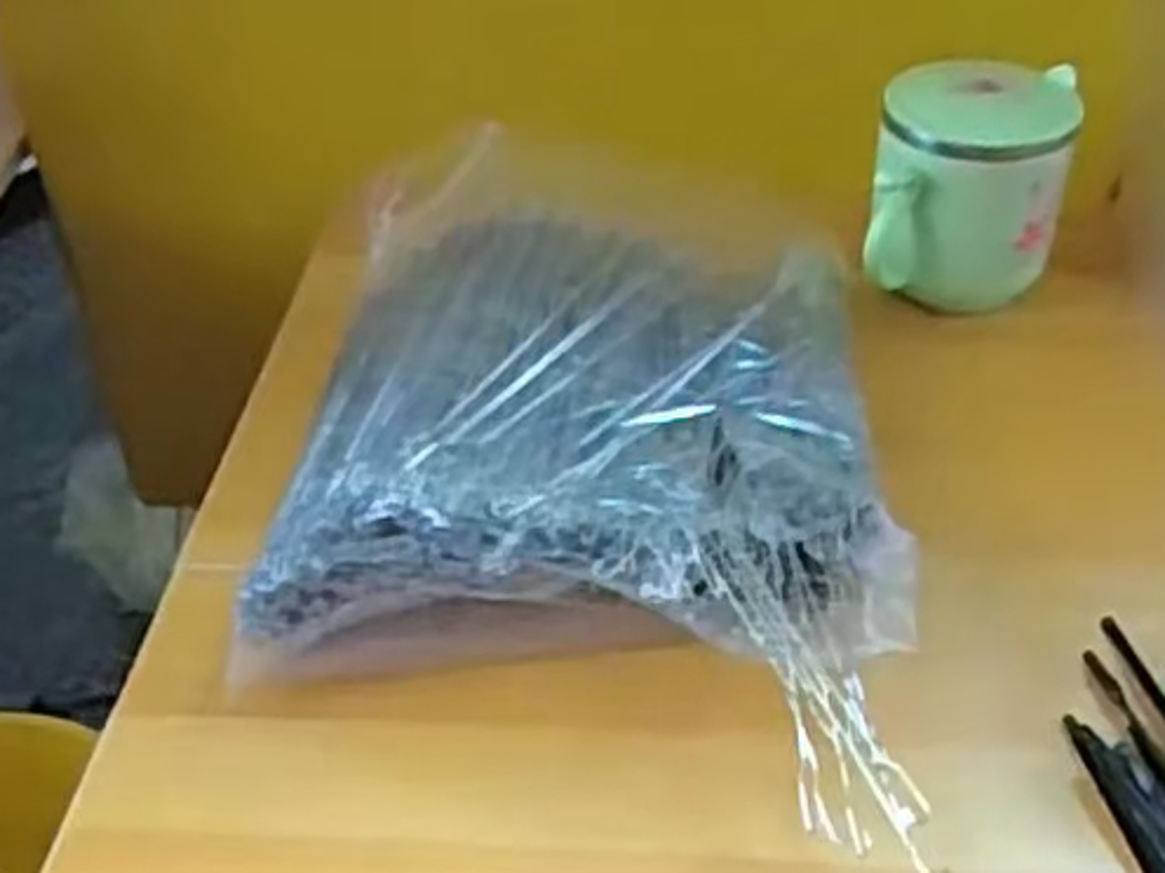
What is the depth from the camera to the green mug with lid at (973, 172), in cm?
61.8
